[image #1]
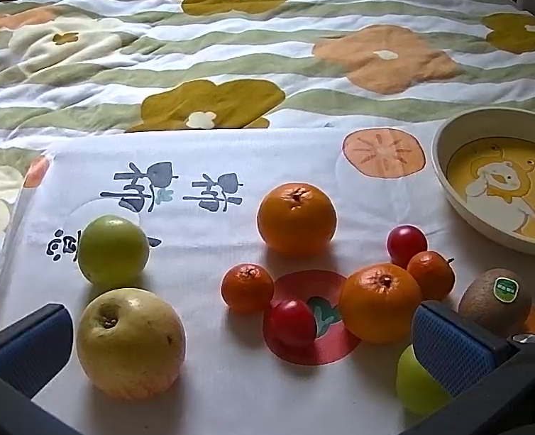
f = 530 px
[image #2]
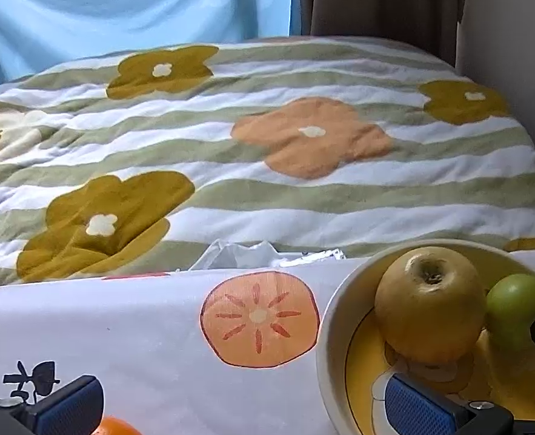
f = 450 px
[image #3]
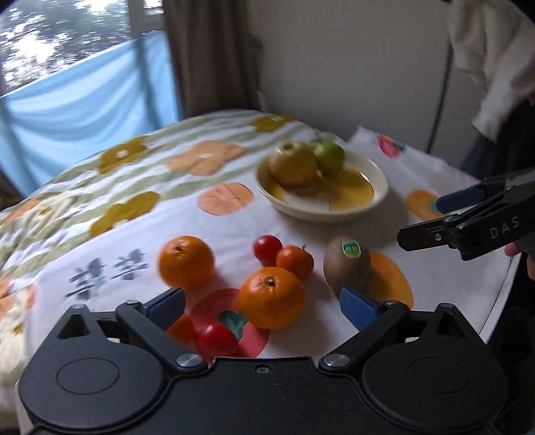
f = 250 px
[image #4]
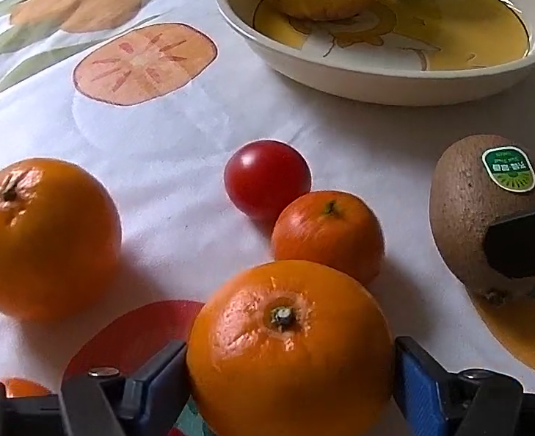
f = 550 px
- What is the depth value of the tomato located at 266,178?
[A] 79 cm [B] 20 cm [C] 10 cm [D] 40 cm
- B
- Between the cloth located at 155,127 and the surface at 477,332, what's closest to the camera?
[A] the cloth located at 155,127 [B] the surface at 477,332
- B
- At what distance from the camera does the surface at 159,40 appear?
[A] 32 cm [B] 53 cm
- A
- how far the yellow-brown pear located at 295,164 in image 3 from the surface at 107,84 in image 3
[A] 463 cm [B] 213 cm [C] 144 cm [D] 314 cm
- C
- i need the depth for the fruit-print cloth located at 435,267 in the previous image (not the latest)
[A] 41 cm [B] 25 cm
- B
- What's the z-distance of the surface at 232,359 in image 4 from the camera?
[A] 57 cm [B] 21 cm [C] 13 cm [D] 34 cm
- C
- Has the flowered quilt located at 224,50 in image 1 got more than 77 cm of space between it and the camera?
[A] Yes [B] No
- A
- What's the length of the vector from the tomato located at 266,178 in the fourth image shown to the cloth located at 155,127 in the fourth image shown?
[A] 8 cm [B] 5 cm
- A
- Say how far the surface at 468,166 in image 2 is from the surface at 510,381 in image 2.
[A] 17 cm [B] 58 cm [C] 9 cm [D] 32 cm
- B
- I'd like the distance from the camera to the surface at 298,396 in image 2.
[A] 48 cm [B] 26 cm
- B
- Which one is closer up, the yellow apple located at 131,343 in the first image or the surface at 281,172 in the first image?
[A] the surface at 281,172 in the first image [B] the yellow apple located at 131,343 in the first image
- B
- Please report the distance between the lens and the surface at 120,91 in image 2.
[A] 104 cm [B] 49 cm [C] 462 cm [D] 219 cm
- A
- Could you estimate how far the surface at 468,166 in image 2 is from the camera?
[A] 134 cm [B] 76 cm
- B
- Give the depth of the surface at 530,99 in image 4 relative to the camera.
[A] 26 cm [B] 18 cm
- A
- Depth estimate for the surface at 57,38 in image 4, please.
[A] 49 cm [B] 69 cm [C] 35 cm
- B
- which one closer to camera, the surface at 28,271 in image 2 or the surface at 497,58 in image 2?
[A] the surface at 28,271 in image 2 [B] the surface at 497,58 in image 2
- A
